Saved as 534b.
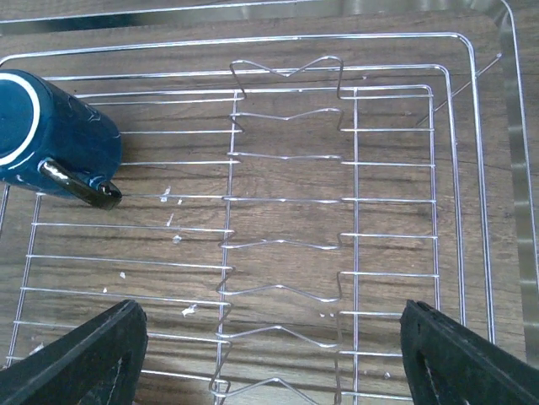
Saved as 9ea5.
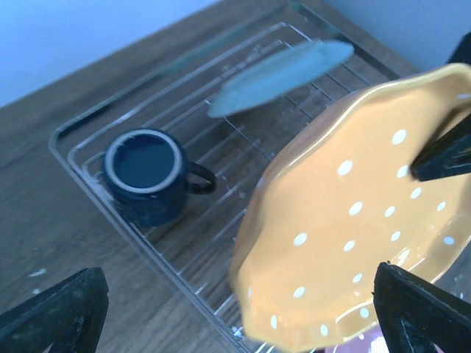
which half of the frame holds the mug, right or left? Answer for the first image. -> left
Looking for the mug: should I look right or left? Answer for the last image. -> left
